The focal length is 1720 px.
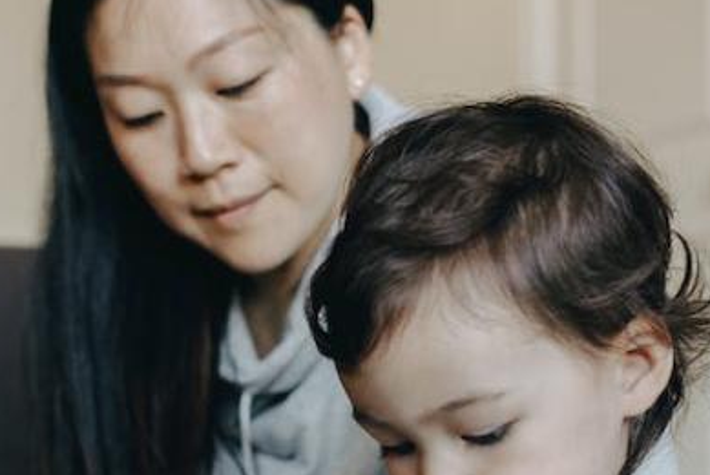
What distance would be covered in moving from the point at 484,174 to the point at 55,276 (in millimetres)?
591

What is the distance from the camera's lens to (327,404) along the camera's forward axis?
1353 mm

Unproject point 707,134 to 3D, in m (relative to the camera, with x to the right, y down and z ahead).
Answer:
(0.57, -0.17, 2.79)

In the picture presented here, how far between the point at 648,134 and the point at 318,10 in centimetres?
170

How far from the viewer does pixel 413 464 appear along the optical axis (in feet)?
3.24

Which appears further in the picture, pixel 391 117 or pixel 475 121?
pixel 391 117

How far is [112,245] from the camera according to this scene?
1484 millimetres

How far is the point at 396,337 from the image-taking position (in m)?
0.97

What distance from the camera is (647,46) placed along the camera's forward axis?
9.87ft

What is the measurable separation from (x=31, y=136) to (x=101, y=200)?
5.49 ft

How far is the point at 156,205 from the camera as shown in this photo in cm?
137

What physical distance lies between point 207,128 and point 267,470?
0.30 metres

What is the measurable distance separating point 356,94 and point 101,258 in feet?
0.89

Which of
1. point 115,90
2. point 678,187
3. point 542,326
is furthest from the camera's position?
point 678,187

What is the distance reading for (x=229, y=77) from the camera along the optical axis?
4.17ft

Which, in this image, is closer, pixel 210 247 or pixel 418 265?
pixel 418 265

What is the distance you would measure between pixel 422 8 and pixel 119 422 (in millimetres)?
2004

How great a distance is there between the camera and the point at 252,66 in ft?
4.20

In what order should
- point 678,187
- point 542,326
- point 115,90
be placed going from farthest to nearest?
point 678,187 → point 115,90 → point 542,326

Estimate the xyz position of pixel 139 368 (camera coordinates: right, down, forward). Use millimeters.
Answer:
(-185, 112, 1475)

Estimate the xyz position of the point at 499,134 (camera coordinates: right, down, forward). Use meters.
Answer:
(0.08, -0.06, 1.01)

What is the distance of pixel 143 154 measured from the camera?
133 cm

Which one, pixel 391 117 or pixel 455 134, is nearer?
pixel 455 134
